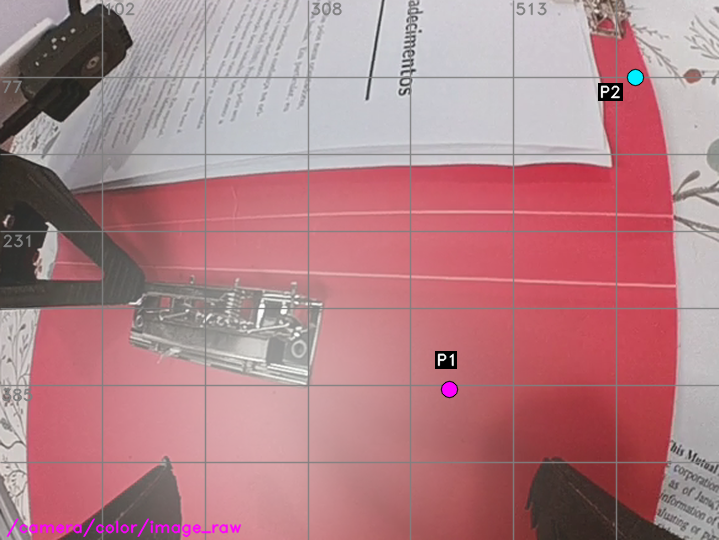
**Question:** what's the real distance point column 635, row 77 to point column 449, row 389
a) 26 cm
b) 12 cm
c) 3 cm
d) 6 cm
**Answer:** b

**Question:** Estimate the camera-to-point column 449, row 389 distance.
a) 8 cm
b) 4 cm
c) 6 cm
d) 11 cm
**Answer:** d

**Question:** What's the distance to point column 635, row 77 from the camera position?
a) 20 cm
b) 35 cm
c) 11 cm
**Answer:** c

